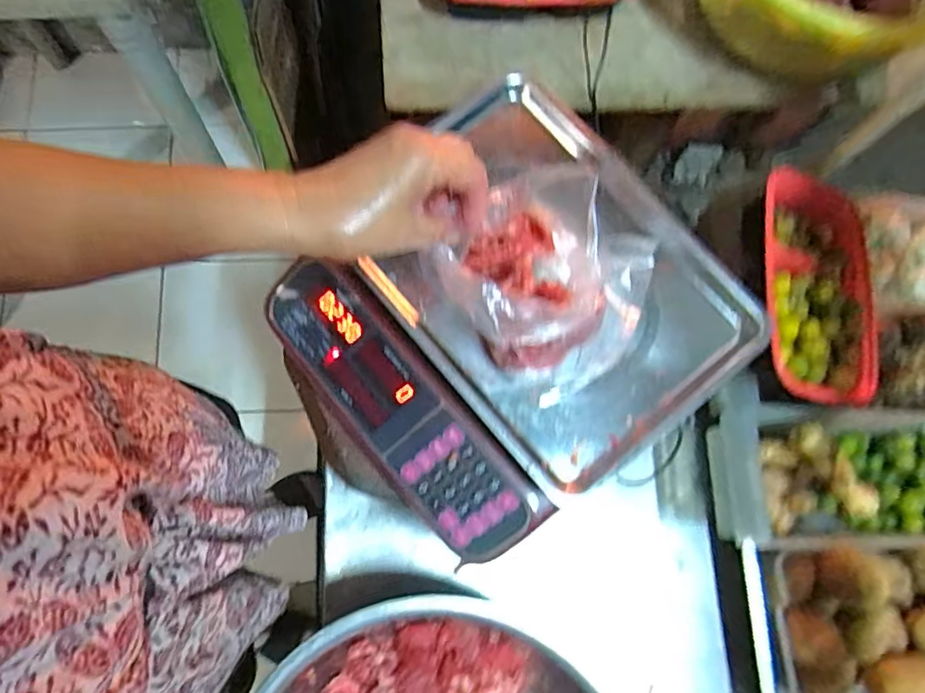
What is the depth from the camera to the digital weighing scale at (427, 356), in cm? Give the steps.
Edges: (341, 477), (648, 185)
Real span across the view ≈ 38.9 cm
Apparent span = √((648 − 341)² + (477 − 185)²) = 424 px
Focal length ≈ 550 px
Depth = focal length × real span ÷ apparent span = 550 × 38.9 ÷ 424 = 50.5 cm
